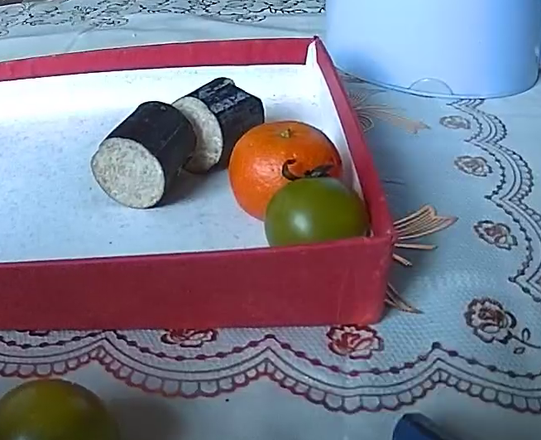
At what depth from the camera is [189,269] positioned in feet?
0.570

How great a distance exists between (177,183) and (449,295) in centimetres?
12.5

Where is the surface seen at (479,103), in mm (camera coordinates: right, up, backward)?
(126, 71, -352)

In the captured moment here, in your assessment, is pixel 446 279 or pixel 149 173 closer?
pixel 446 279

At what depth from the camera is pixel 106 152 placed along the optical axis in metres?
0.237

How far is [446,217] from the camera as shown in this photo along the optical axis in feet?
0.803

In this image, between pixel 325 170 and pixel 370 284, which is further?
pixel 325 170

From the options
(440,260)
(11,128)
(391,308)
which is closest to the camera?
(391,308)

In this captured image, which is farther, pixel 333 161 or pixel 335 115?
pixel 335 115

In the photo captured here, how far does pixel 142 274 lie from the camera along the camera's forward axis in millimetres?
174

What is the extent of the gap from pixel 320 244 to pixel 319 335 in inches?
1.32

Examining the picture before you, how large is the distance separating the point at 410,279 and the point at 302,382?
6.1cm

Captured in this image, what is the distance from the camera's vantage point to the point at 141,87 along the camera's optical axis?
0.334 metres

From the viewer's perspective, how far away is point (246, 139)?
0.770 ft

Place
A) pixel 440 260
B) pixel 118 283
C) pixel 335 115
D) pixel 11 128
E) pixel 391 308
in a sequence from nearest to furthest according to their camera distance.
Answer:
pixel 118 283, pixel 391 308, pixel 440 260, pixel 335 115, pixel 11 128

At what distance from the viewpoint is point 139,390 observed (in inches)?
6.77

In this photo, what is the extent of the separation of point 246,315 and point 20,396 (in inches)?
3.09

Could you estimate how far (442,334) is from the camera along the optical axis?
0.620ft

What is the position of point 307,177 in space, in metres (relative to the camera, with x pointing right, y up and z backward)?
(0.013, 0.014, -0.208)

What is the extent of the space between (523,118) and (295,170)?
7.09 inches

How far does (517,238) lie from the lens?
0.233 m

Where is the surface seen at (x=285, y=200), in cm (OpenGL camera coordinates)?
(0.5, 0.7, -20.2)

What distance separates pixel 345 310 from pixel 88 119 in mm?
202
